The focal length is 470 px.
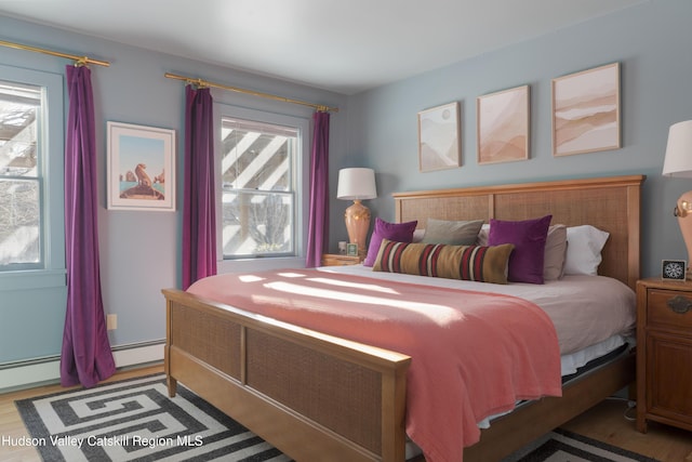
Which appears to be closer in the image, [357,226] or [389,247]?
[389,247]

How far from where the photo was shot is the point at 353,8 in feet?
9.83

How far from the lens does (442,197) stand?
3994 millimetres

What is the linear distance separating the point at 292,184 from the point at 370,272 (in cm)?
175

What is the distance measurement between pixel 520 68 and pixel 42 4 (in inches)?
129

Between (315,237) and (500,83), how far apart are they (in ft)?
7.13

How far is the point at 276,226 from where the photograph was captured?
460cm

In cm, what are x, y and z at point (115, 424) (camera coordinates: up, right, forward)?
(-104, -124, 254)

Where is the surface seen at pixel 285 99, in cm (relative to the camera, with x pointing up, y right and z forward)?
(125, -57, 448)

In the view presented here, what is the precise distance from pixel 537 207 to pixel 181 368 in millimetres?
2610

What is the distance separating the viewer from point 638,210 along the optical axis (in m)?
2.87

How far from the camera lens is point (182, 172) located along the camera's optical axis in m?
3.89

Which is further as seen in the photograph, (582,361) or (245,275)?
(245,275)

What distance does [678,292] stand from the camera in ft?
7.54

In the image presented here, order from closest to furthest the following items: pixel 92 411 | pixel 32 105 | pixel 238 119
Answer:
pixel 92 411 < pixel 32 105 < pixel 238 119

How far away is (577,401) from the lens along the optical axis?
7.45ft

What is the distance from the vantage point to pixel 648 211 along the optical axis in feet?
9.53

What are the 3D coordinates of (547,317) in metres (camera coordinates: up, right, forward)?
(-0.37, 0.87, 2.03)

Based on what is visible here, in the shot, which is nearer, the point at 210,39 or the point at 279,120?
the point at 210,39

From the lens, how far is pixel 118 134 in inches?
139

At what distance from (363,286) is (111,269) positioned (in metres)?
2.10

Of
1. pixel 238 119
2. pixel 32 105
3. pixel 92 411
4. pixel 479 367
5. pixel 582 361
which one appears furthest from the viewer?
pixel 238 119

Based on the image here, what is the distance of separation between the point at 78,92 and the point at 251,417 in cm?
258
